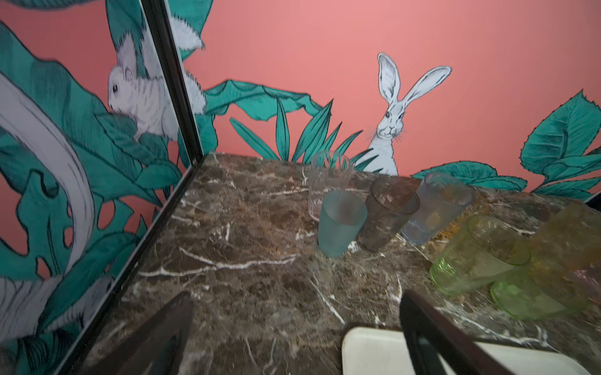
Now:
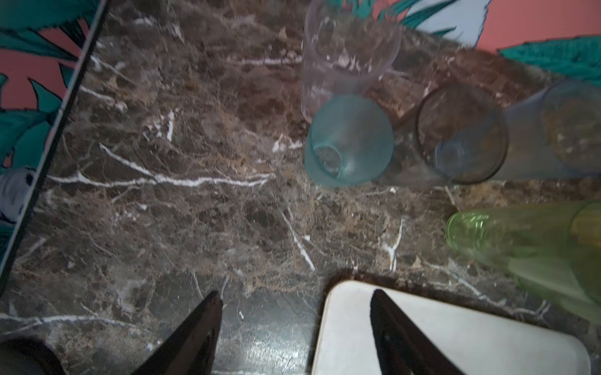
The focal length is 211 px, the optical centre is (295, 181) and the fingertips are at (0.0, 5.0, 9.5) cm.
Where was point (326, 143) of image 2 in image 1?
[330, 218]
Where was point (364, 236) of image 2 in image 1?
[374, 290]
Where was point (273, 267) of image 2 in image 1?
[311, 325]
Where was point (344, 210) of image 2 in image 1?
[354, 272]
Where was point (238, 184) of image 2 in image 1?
[276, 263]
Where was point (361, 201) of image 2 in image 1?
[363, 265]
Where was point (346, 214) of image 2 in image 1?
[356, 275]
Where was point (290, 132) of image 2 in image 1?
[304, 227]
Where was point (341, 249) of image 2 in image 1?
[361, 303]
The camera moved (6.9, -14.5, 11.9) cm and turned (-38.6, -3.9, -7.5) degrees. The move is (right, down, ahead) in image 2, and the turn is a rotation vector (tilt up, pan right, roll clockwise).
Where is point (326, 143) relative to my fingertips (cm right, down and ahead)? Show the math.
Match in image 1: (330, 218)
Lens distortion: small, but non-square pixels can throw off triangulation
Depth by eye ≈ 19.4 cm
Right of the camera ≈ 2.9 cm
Down from the camera ≈ -3.3 cm
From the fingertips = (right, down, depth) - fingertips = (2.9, -3.3, 19.4) - (0.0, 5.0, 9.5) = (2.9, -8.3, 9.9) cm
Between the fingers? no
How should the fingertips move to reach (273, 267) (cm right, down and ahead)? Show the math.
Match in image 1: (311, 325)
Lens distortion: small
With the camera's turn undone = (311, 325) rotated by (38.6, 3.9, 7.5) degrees = (315, 167)
Parallax in y = 167 - 267 = -100 px
Pixels from centre = 167 - 181 = -14 px
Depth = (focal length × move down - pixels from centre × move ahead) / parallax = (211 × (-14.5) - (-14) × 11.9) / (-100) = (-3059.5 - (-166.6)) / (-100) = -2892.9 / (-100) = 28.9 cm
Right of the camera ≈ -3.0 cm
Down from the camera ≈ 11.0 cm
From the fingertips = (right, down, depth) - fingertips = (-3.0, 11.0, 28.9) - (0.0, 5.0, 9.5) = (-3.0, 6.0, 19.4) cm
Between the fingers? no
